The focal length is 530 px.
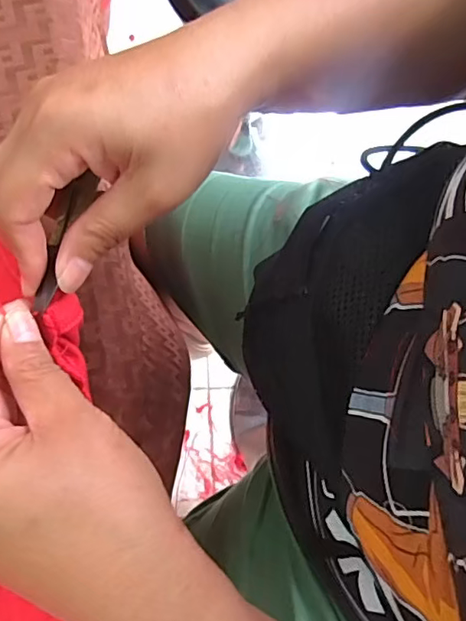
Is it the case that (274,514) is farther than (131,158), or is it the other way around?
(274,514)

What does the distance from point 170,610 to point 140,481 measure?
3.8 centimetres

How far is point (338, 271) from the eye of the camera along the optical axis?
0.31m

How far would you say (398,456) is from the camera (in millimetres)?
255

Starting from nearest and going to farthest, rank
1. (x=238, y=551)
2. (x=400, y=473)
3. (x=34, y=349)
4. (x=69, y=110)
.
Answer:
(x=69, y=110) < (x=34, y=349) < (x=400, y=473) < (x=238, y=551)

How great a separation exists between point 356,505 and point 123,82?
0.22 m

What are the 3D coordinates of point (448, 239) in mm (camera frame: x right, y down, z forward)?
(86, -30, 226)

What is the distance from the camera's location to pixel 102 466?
6.67 inches

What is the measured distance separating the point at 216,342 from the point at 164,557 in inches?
14.78

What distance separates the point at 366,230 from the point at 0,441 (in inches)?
8.85

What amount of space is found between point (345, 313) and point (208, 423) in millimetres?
710

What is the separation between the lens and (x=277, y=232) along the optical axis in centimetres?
45.1

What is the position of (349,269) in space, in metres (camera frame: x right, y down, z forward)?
(0.062, -0.024, 0.302)

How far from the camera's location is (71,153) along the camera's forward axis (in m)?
0.18

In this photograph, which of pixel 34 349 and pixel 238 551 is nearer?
pixel 34 349

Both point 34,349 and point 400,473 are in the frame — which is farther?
point 400,473

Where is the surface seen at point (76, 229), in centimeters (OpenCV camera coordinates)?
(-6.4, -3.3, 20.5)

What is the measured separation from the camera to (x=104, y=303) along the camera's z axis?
1.007ft

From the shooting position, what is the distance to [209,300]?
20.30 inches

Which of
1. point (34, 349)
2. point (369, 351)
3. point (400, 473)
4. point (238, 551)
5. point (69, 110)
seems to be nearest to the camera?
point (69, 110)

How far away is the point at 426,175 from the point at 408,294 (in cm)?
7.3

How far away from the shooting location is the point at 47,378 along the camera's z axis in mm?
188

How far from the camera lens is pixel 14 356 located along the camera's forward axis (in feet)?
0.63
